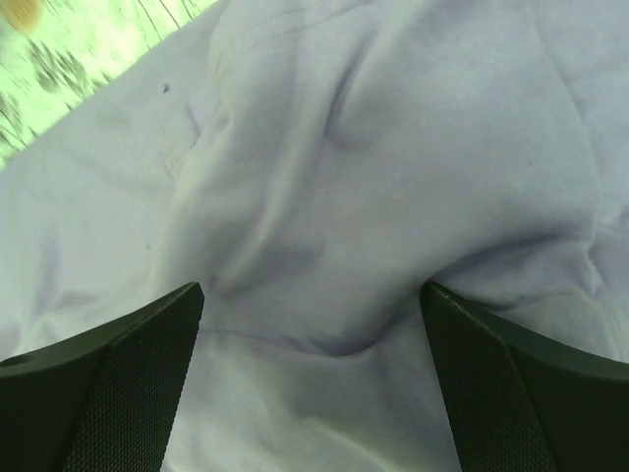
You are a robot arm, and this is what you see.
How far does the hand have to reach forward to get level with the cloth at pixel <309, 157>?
about 3.8 cm
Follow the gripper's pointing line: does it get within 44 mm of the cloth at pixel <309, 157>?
yep
